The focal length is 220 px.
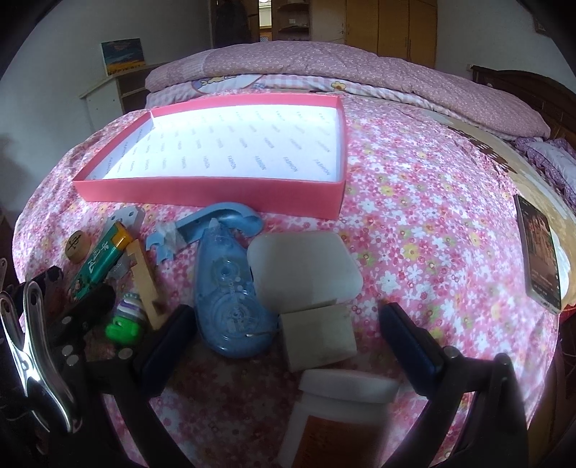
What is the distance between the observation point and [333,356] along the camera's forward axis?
8.2 centimetres

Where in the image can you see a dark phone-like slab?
(539, 252)

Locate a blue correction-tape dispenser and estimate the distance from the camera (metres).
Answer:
(229, 294), 0.108 metres

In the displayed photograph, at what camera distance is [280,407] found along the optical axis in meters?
0.084

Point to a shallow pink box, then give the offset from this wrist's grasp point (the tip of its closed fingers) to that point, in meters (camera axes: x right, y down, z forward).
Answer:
(215,190), offset (-0.049, -0.070, 0.008)

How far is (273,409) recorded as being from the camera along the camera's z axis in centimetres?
8.3

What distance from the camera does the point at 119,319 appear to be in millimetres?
88

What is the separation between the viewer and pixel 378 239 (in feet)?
0.456

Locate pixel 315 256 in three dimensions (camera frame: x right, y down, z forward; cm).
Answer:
(1.4, 0.7, 11.0)

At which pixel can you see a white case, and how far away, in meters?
[304, 270], 0.105 meters

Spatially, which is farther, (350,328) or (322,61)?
(322,61)

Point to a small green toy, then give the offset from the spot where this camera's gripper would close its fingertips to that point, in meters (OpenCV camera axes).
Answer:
[125,320], offset (-0.087, 0.005, -0.041)

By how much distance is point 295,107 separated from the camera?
0.785 feet

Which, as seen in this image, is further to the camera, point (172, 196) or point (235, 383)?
point (172, 196)

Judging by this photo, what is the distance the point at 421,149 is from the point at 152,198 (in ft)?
0.931

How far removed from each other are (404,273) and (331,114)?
0.209 metres

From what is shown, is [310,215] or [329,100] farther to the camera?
[329,100]

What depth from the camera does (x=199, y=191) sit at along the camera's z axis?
13.9 cm

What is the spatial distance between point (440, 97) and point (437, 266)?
836mm

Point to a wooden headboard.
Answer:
[521,90]

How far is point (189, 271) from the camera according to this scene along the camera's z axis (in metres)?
0.126

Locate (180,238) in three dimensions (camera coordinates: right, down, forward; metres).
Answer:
(-0.067, -0.002, 0.126)

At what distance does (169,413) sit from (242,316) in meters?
0.070
